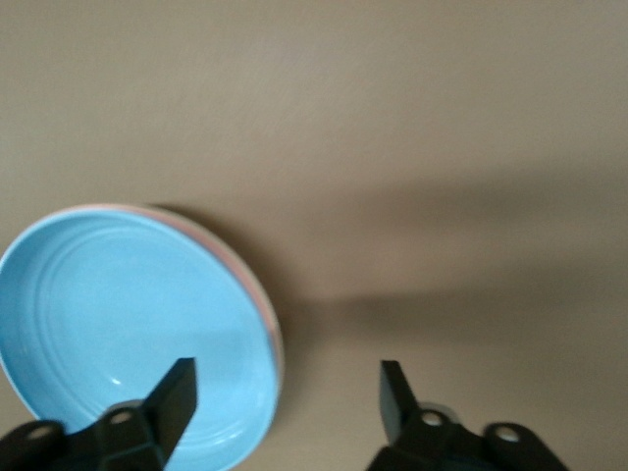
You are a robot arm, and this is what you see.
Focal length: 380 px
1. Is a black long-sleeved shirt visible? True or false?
False
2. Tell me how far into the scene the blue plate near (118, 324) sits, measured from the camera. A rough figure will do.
Approximately 10 inches
